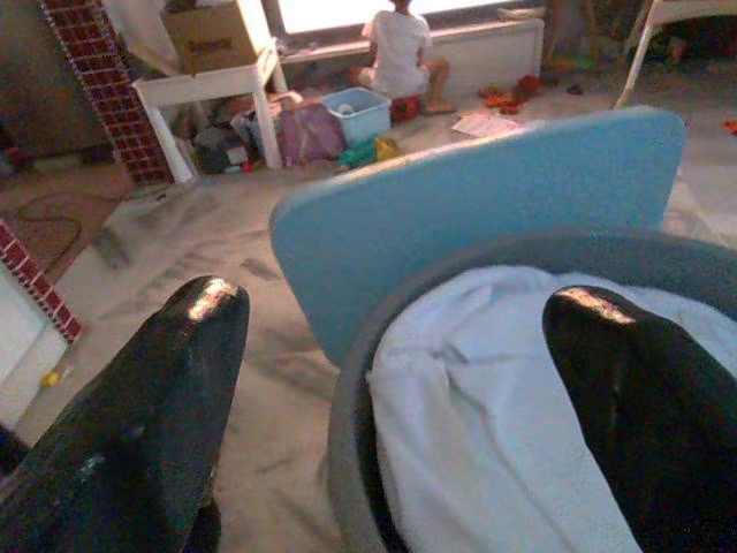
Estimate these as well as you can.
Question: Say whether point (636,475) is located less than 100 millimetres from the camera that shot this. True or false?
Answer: true

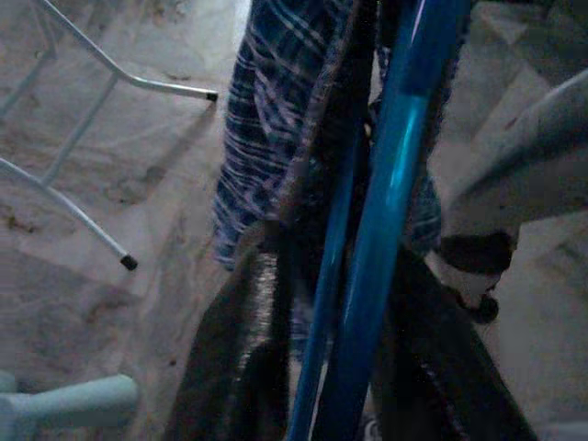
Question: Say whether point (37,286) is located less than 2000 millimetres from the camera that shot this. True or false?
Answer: true

